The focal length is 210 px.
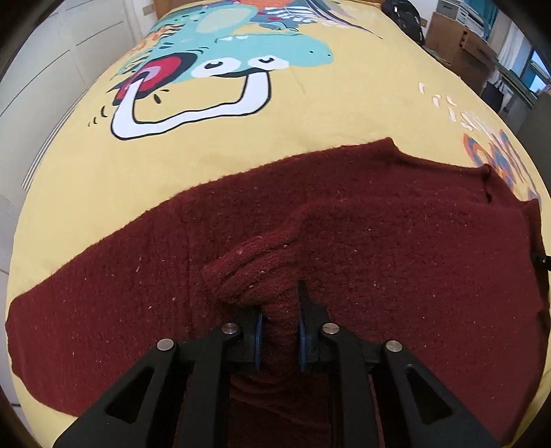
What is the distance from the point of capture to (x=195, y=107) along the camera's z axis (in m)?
0.212

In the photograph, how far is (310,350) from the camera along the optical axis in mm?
71

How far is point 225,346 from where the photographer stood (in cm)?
7.0

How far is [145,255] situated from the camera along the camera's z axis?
0.127m

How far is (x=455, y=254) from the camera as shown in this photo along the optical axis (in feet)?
0.420

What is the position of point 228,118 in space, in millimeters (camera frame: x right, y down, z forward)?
(-51, -122, 199)

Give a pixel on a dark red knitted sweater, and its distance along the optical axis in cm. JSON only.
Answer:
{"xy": [378, 224], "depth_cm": 13.3}

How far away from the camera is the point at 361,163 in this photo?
14.9 cm

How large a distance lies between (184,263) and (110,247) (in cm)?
7.2

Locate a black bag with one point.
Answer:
(406, 17)

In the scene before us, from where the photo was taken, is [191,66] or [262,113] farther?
[191,66]

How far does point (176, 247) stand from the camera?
128mm

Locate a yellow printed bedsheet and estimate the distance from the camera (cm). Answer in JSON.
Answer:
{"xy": [310, 114], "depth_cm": 20.1}

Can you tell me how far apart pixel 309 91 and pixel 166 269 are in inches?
9.83

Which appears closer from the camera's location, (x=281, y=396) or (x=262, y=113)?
(x=281, y=396)

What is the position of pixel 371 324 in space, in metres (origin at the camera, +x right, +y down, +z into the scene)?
(0.059, 0.057, 0.113)

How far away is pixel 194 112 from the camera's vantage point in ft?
0.681

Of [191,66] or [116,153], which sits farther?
[191,66]

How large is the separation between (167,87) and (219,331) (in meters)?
0.350

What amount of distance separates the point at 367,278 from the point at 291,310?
0.055 metres
